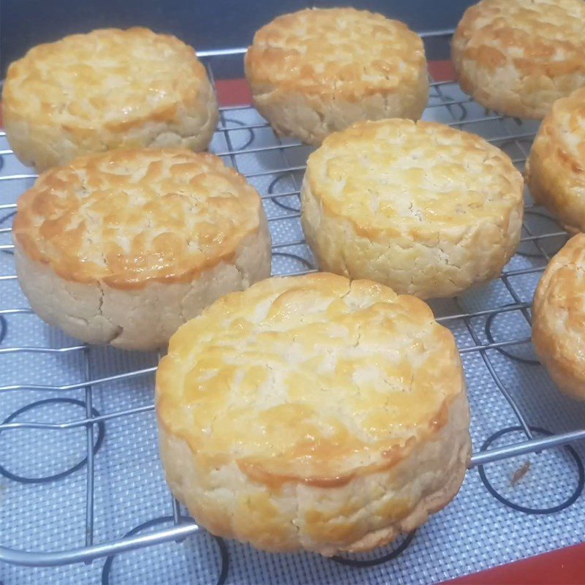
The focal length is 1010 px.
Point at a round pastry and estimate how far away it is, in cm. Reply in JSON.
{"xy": [312, 416], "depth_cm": 23.9}
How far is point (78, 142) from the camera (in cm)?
32.7
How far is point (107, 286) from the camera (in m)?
0.276
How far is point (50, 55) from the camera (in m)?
0.351
